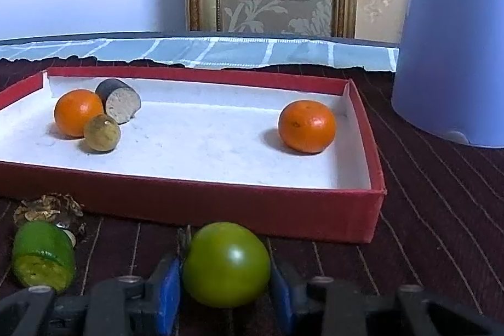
A pointer held at the orange @ (306, 124) should indicate the green round fruit @ (227, 265). Which way in the image does it aim horizontally, left or right? -> left
Seen through the front of a slide of this image, which side holds the tall blue kettle, right or left? -> right
Which horizontal direction in the image must a gripper holding the orange @ (306, 124) go to deliver it to the green round fruit @ (227, 265), left or right? -> left
A scan reads the image's pixels row by row starting from the bottom. Which does it reach first, the tall blue kettle or the orange @ (306, 124)? -> the orange
In normalised coordinates running from -1 at the left edge to +1 at the right edge, is the tall blue kettle's horizontal coordinate positive or negative? -> positive
